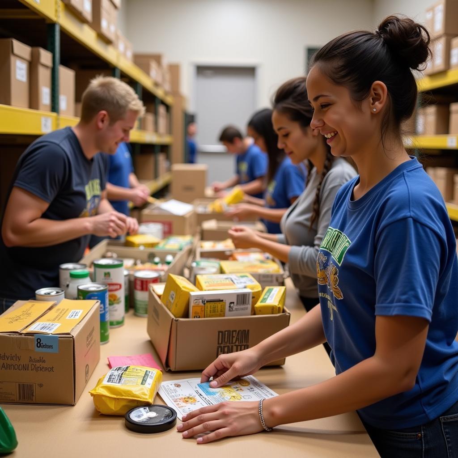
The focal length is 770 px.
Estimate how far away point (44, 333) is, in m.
1.565
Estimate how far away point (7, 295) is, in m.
2.283
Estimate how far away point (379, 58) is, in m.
1.509
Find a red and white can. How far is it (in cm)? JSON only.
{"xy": [143, 290], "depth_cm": 216.1}
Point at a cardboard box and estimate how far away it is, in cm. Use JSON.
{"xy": [209, 333], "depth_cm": 178.6}
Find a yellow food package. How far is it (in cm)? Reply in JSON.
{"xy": [126, 388], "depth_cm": 157.4}
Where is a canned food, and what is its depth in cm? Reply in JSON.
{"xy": [114, 285], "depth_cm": 203.0}
